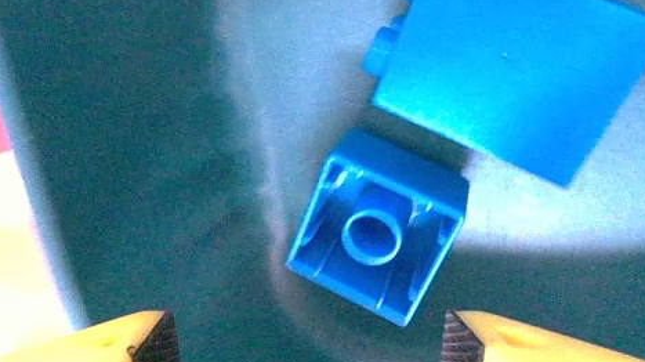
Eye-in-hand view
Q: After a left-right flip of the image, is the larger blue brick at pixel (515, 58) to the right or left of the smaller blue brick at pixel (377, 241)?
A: Left
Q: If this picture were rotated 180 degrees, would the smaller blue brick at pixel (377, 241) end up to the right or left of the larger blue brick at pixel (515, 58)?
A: Right
